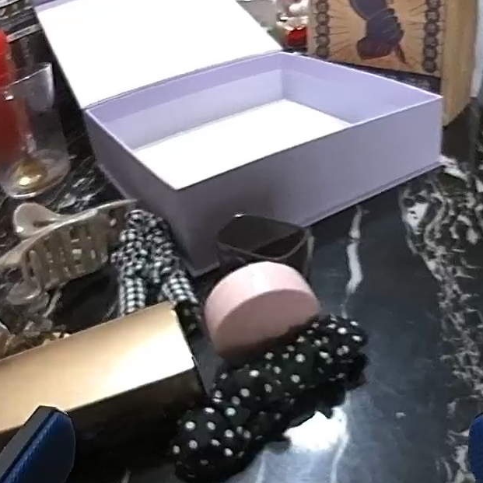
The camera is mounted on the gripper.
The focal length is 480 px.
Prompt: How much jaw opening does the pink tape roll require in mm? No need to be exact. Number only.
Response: 46

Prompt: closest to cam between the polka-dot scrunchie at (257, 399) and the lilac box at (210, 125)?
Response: polka-dot scrunchie

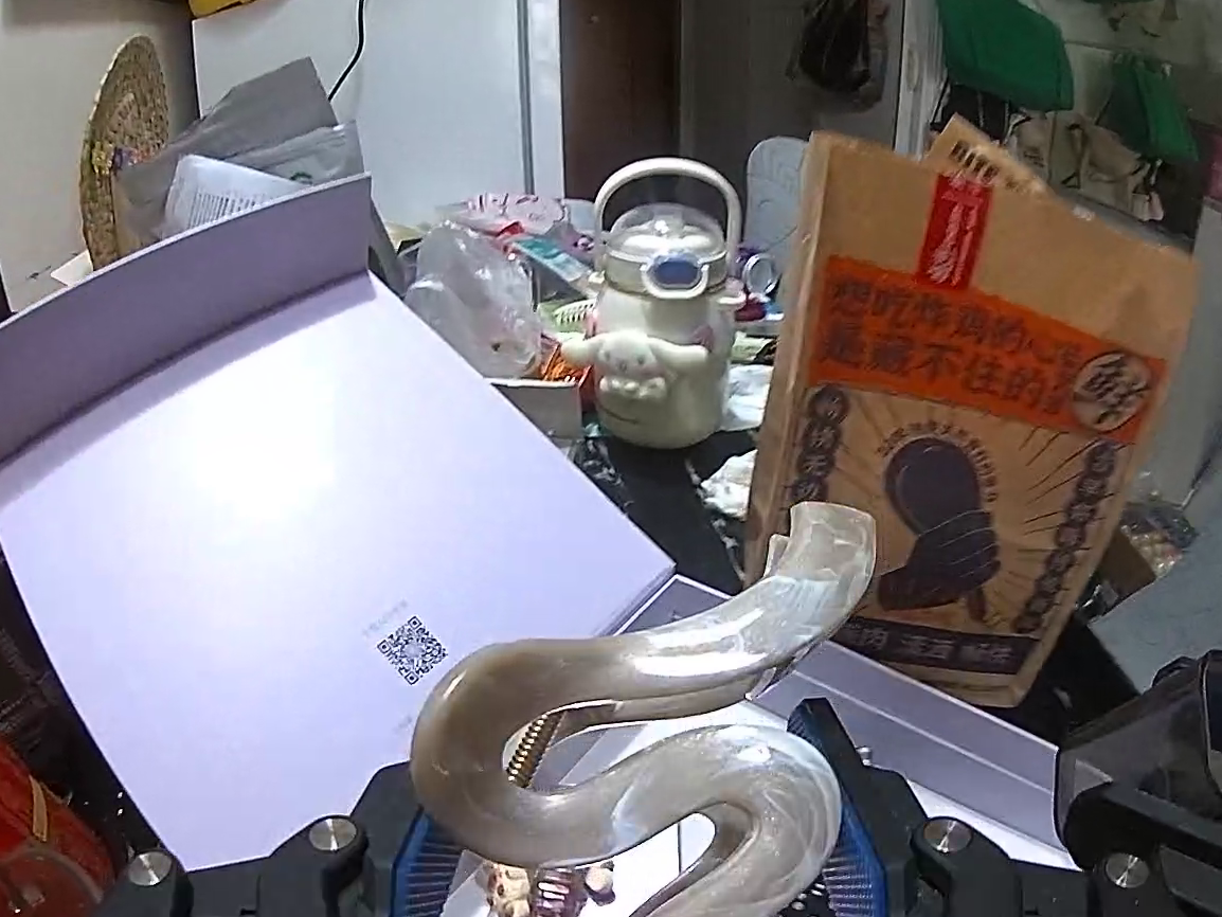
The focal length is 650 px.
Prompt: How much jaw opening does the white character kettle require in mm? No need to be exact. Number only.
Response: 88

